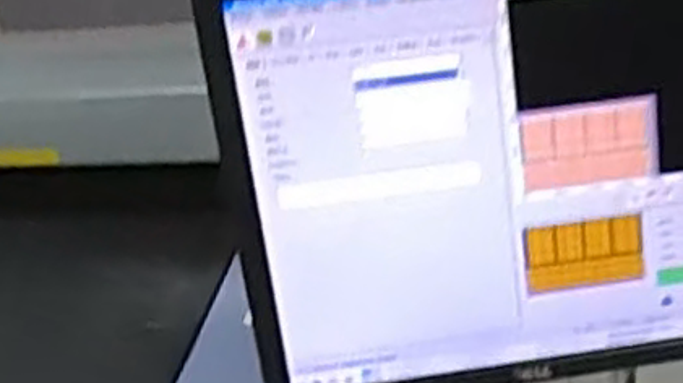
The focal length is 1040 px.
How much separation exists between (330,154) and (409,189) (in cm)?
5.7

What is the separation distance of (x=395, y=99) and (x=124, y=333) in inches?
58.39

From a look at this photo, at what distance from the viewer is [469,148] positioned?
679mm

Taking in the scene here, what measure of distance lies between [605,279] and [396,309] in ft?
0.48

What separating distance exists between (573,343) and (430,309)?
0.10m

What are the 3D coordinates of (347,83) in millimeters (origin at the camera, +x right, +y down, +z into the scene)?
(5, -68, 667)

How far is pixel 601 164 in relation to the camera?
0.68m

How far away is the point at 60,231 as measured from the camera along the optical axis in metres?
2.07

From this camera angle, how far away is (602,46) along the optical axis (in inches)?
26.10

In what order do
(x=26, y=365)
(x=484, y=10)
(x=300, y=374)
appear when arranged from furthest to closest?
(x=26, y=365), (x=300, y=374), (x=484, y=10)

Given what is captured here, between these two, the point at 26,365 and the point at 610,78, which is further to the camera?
the point at 26,365

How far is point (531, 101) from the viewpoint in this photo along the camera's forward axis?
2.207 ft

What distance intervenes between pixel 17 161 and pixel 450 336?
4.632 feet

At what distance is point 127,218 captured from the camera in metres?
2.09

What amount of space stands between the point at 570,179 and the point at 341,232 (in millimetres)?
157

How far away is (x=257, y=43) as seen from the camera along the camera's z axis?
66.3cm

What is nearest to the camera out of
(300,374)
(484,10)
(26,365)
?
(484,10)

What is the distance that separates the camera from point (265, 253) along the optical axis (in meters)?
0.70

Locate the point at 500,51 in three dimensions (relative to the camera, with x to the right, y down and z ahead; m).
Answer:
(0.101, -0.090, 0.662)

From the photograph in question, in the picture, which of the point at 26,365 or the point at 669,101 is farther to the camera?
the point at 26,365

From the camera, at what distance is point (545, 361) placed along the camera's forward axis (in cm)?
71.8

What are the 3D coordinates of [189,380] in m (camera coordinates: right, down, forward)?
(-0.207, 0.259, 1.446)

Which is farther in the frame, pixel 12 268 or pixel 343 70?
pixel 12 268
